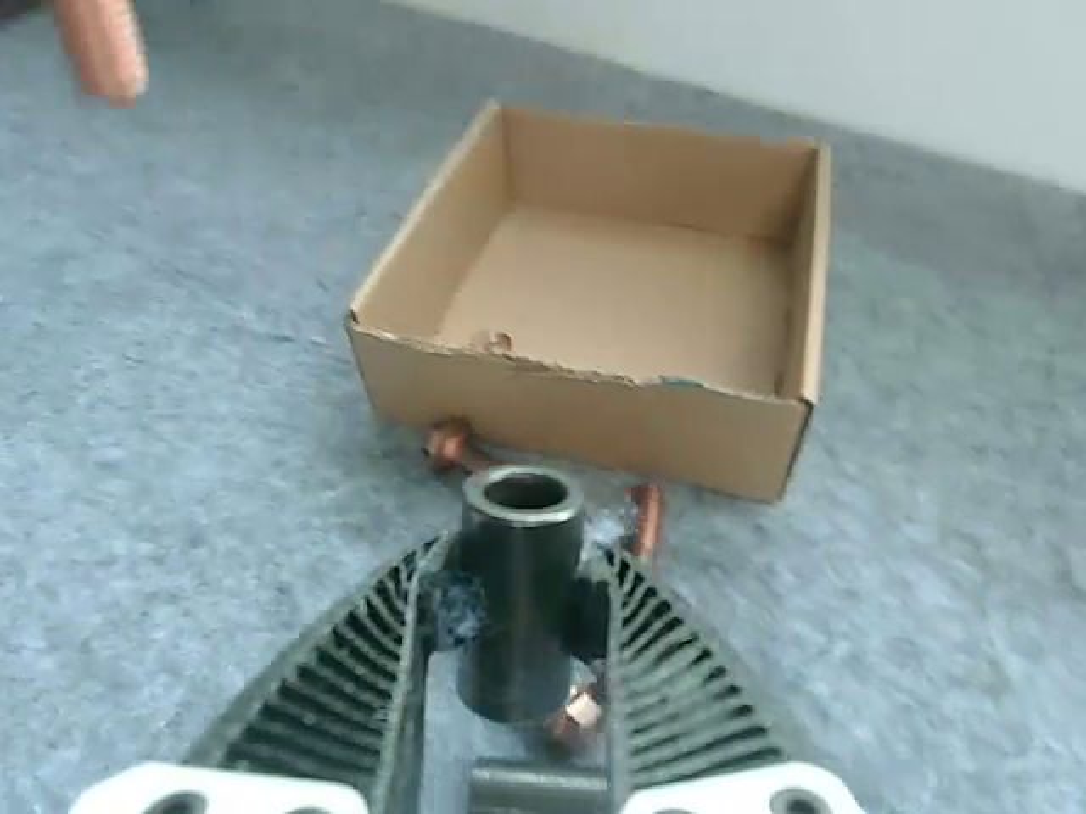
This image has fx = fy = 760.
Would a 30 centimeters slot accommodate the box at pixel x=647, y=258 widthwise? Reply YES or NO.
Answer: YES
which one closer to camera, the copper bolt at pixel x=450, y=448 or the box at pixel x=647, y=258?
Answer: The nearer one is the copper bolt.
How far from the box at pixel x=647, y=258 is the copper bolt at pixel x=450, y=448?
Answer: Roughly 14.4 centimeters.
